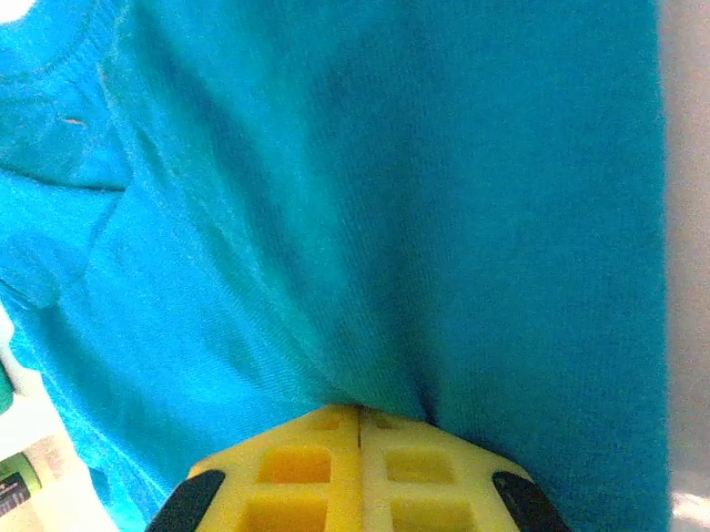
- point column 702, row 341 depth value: 5.4 centimeters
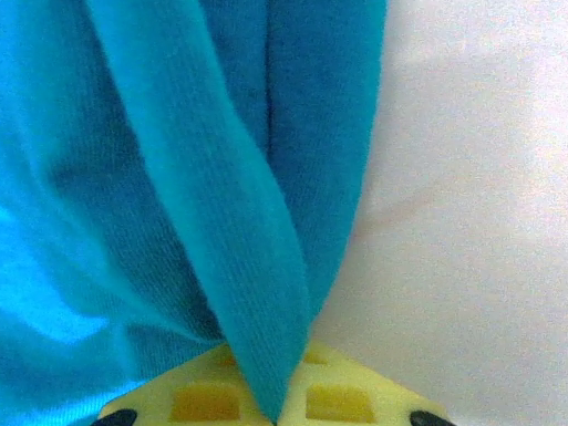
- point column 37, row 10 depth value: 8.8 centimeters
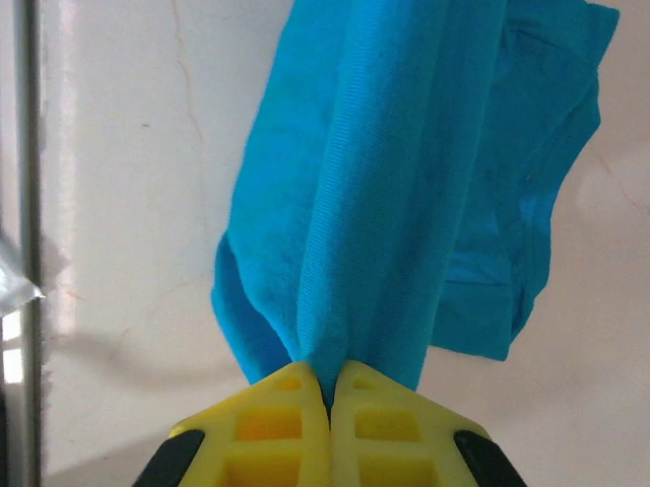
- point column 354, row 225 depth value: 10.1 centimeters
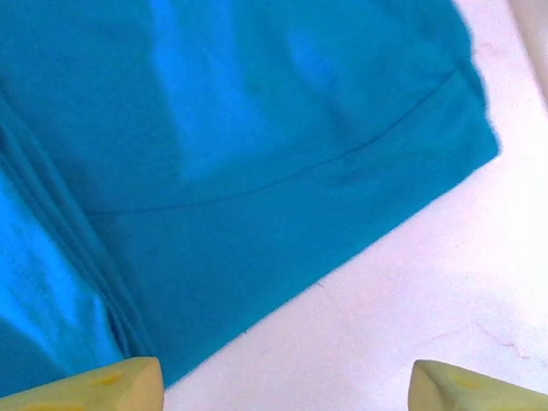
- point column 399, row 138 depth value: 22.1 centimeters
